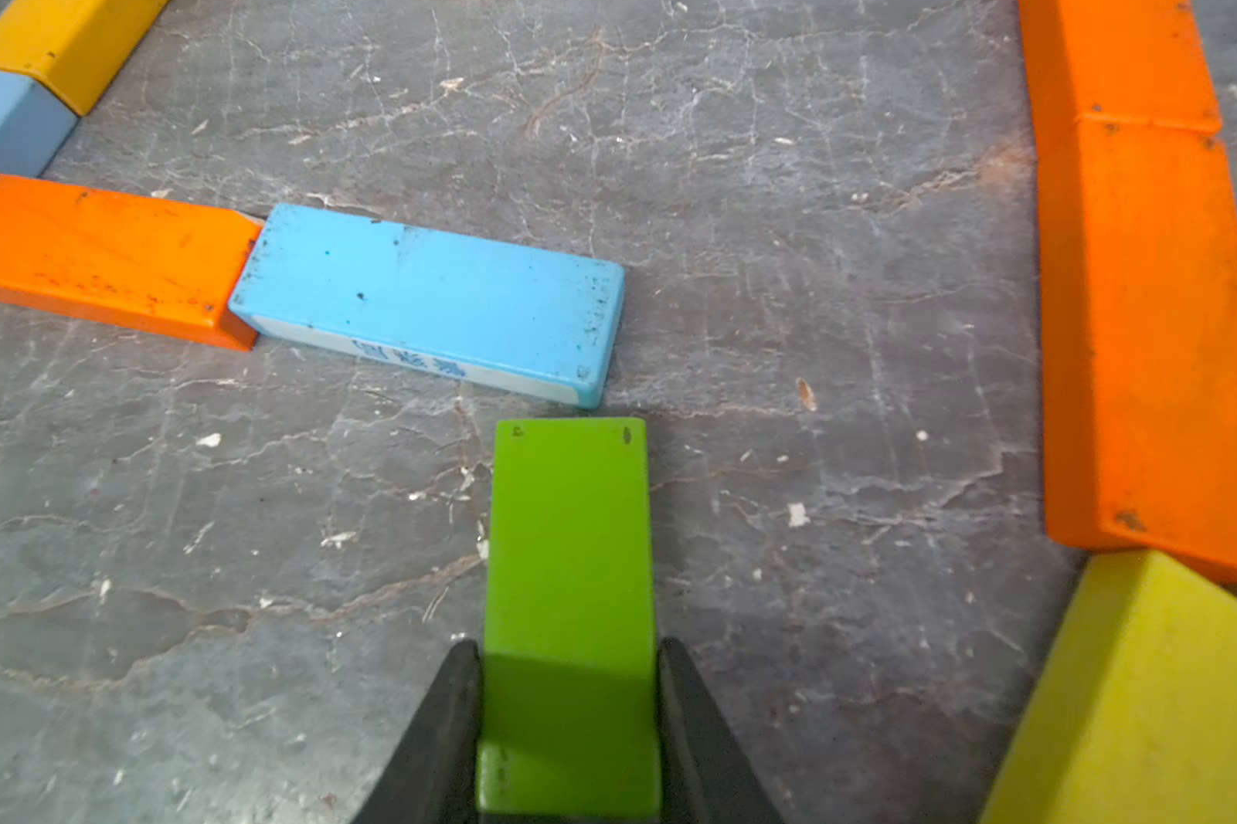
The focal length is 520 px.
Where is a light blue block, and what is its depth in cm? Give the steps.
Pixel: (429, 300)
Edges: (250, 257), (614, 339)
Span in pixels = √((614 − 250)² + (339 − 257)²) = 373 px
True span ≈ 8.7 cm
Distance from the camera = focal length × true span / span in pixels = 520 × 8.7 / 373 = 12.1 cm
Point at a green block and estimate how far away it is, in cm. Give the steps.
Pixel: (570, 550)
Edges: (485, 619), (654, 619)
Span in pixels = 654 − 485 = 169 px
True span ≈ 2.9 cm
Distance from the camera = focal length × true span / span in pixels = 520 × 2.9 / 169 = 8.9 cm
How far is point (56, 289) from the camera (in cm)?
12.4
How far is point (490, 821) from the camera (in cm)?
9.3
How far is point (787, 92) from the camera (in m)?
0.145
